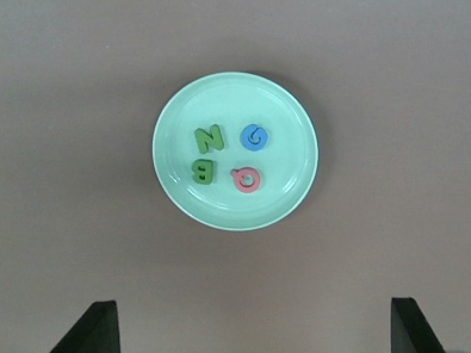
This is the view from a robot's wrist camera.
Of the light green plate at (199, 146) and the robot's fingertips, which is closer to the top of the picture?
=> The light green plate at (199, 146).
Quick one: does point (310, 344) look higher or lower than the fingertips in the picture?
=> Lower.
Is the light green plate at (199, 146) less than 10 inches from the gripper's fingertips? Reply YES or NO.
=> NO.
